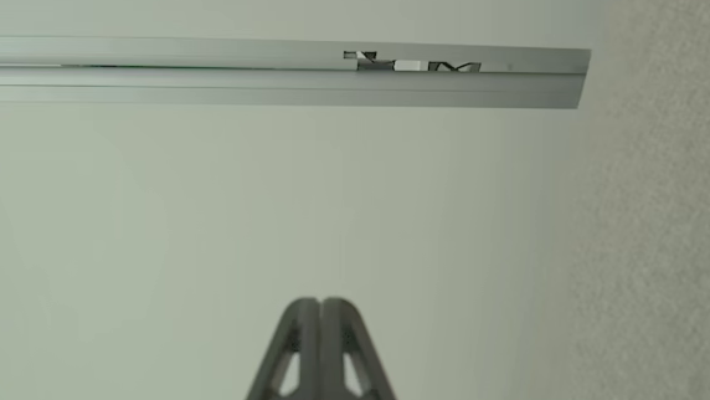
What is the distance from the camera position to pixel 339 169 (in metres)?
0.73

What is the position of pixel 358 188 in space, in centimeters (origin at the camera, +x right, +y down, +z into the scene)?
(0.3, -1.4, 74.2)

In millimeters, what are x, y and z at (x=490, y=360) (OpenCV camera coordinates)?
(197, 232, 872)

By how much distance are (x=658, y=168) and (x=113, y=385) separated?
33.40 inches

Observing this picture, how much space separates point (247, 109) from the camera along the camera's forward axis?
2.279 ft

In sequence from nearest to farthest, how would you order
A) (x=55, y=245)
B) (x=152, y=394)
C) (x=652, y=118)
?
(x=652, y=118)
(x=55, y=245)
(x=152, y=394)

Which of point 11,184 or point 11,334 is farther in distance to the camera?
point 11,334

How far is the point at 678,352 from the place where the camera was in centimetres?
24.1

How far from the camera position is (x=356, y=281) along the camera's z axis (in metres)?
0.80

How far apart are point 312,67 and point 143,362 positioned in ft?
1.64

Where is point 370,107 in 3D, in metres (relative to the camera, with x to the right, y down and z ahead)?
(0.017, -0.101, 0.697)

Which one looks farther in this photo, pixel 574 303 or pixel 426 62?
pixel 426 62

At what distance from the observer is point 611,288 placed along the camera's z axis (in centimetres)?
30.7

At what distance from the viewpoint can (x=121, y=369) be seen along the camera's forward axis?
0.87 m

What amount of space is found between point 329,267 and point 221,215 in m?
0.15

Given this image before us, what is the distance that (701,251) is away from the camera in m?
0.23

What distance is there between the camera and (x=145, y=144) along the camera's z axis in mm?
709

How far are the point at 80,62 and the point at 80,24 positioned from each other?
0.133 ft

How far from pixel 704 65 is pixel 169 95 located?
554 millimetres

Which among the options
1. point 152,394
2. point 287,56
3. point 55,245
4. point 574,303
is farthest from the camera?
point 152,394

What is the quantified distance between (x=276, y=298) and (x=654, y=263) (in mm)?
605

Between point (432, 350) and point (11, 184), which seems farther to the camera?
point (432, 350)

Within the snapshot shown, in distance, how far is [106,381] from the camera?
0.89 metres
